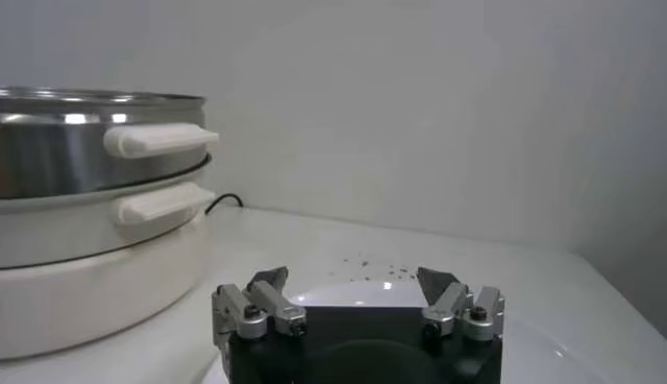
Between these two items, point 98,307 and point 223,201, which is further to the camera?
point 223,201

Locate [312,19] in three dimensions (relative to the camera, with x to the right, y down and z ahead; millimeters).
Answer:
(-43, -297, 580)

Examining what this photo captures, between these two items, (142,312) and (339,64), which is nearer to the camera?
(142,312)

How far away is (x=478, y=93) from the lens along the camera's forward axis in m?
0.537

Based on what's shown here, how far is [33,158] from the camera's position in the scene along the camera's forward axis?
0.247 metres

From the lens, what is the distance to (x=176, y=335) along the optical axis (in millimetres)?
332

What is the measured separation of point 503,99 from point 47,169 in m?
0.561

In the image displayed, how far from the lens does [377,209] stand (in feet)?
2.079

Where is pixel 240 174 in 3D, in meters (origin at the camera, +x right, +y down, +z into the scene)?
(-0.194, -0.042, 0.691)

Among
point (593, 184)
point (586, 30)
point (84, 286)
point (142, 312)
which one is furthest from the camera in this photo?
point (593, 184)

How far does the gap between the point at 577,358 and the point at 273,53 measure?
1.968ft

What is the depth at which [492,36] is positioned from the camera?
1.676 ft

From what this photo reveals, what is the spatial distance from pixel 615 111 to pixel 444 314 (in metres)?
0.523

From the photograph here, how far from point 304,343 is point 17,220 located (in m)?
0.255

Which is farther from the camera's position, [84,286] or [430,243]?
[430,243]

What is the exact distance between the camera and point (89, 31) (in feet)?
2.277

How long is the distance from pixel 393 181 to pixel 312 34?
28.6cm

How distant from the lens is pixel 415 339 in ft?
0.479

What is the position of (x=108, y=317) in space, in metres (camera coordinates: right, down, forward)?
(-0.207, 0.110, 0.310)

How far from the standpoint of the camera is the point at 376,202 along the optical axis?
0.631 m

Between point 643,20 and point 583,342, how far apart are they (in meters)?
0.429

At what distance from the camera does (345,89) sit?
1.947 feet

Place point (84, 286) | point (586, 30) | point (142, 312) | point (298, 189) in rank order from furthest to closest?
point (298, 189), point (586, 30), point (142, 312), point (84, 286)
